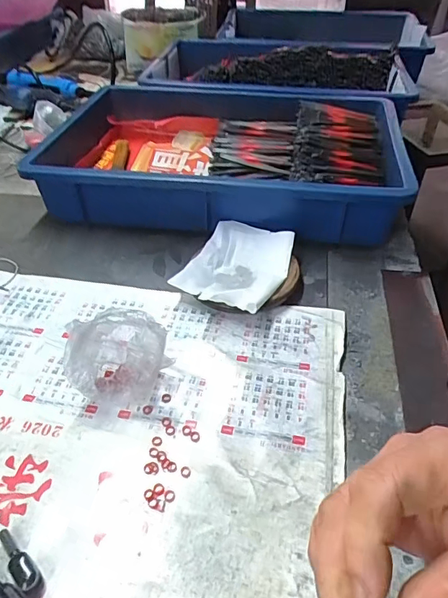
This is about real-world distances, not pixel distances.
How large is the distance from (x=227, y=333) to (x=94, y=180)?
0.767 feet

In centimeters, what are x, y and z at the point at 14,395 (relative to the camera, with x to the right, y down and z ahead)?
(-17.1, 7.8, 37.9)

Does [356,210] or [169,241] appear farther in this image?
[169,241]

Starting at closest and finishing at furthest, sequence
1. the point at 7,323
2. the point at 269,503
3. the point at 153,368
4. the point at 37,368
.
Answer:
the point at 269,503 → the point at 153,368 → the point at 37,368 → the point at 7,323

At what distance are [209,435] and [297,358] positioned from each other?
0.10 metres

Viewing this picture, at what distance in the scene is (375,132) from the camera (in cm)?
61.8

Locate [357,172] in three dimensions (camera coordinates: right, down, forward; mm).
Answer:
(151, -143, 526)

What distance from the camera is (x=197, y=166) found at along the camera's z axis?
683 mm

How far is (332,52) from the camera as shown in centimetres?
89.4

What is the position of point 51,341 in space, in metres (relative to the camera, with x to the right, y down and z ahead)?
(-0.157, 0.038, 0.424)

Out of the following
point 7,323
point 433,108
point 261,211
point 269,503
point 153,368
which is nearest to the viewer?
point 269,503

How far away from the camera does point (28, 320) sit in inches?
17.53

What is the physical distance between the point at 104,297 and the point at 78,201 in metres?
0.14

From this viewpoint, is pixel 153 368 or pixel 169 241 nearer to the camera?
pixel 153 368

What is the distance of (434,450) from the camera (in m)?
0.18

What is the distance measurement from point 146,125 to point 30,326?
434 mm

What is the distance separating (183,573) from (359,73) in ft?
2.84

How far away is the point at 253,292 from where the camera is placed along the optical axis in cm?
46.2

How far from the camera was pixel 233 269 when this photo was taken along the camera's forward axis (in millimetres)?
488

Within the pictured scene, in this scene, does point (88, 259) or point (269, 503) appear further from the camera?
point (88, 259)

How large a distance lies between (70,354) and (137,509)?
12.1 cm

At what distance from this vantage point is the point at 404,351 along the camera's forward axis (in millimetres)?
408

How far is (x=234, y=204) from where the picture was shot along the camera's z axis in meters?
0.50
